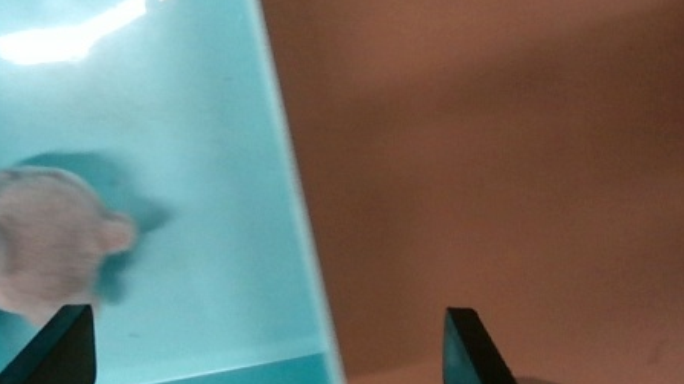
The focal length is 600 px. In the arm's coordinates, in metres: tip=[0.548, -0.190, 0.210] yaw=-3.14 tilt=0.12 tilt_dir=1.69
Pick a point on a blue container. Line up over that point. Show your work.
Blue container: pixel (273, 187)
Going straight down, the gripper lands at: (285, 145)
Gap right in the image ≈ -0.009 m
Gap up in the image ≈ -0.027 m
Image right, in the arm's axes = (cos(yaw), sin(yaw)) = (cos(-3.14), sin(-3.14)) = (-1.000, -0.002)
Image up, in the arm's axes = (-sin(yaw), cos(yaw)) = (0.002, -1.000)
Move = gap right * image right + gap up * image up = -0.009 * (-1.000, -0.002) + (-0.027) * (0.002, -1.000) = (0.009, 0.027) m
Target = tip + move = (0.548, -0.190) + (0.009, 0.027) = (0.557, -0.163) m
Length of the move = sqrt(0.009^2 + 0.027^2) = 0.028 m
Lined up already (within 0.02 m)? 0.028 >= 0.02, so no
